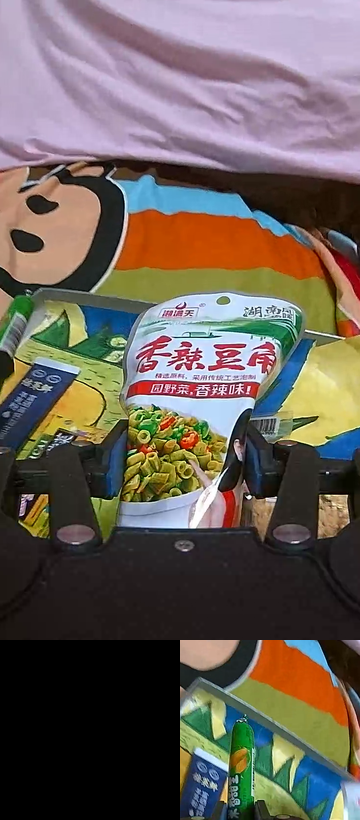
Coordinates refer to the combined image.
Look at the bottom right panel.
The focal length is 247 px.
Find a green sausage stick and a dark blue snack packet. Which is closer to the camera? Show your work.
Green sausage stick: pixel (241, 780), depth ≈ 15.6 cm
Dark blue snack packet: pixel (202, 786), depth ≈ 24.1 cm
Depths: 15.6 < 24.1
Answer: green sausage stick
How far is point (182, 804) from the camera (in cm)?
21.8
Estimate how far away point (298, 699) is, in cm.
37.6
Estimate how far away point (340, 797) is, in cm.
36.1
